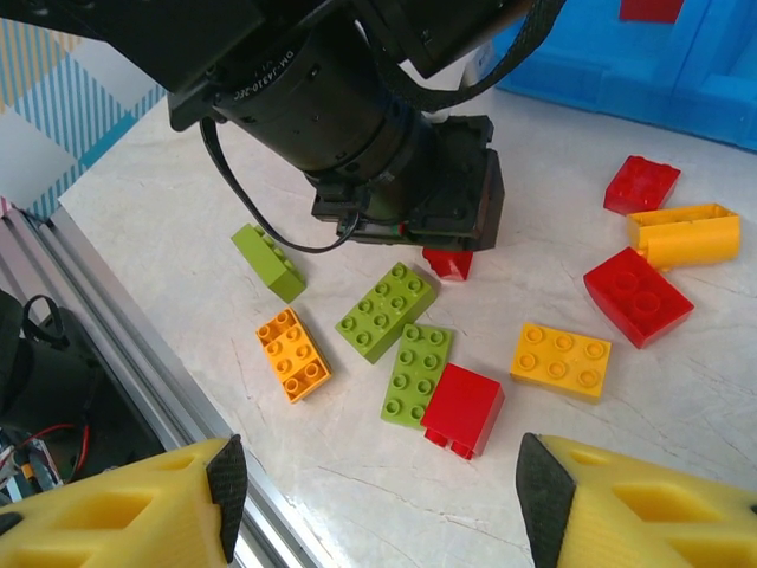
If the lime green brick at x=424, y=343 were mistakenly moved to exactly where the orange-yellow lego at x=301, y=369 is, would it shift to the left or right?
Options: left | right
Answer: left
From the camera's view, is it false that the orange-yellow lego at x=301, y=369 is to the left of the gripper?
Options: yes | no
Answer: no
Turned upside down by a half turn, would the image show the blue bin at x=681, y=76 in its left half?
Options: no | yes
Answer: yes
